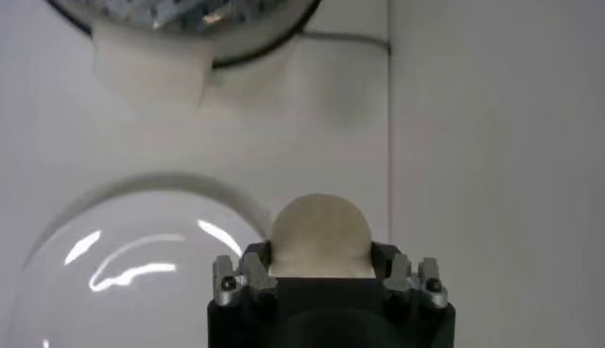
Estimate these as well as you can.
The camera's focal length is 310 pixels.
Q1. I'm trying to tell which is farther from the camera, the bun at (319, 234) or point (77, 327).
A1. Point (77, 327) is further away.

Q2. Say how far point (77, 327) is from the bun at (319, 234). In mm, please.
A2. 365 mm

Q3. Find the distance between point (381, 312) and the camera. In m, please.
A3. About 0.142 m.

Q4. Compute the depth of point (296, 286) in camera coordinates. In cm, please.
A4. Approximately 15.7 cm.

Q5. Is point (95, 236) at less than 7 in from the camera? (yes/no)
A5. no

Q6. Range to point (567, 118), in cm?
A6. 23.8 cm or so.

